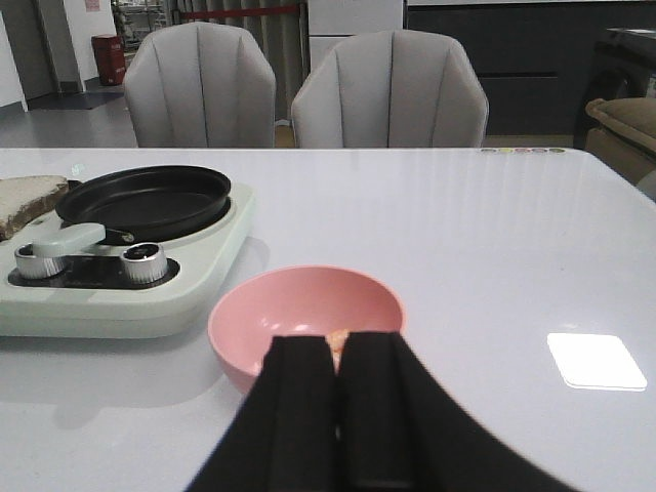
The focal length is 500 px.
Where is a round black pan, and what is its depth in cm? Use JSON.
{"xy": [156, 204], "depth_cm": 53.6}
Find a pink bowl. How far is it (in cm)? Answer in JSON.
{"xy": [294, 299], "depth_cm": 39.1}
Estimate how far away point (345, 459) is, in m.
0.079
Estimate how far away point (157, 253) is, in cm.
38.3
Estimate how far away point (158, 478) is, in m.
0.299
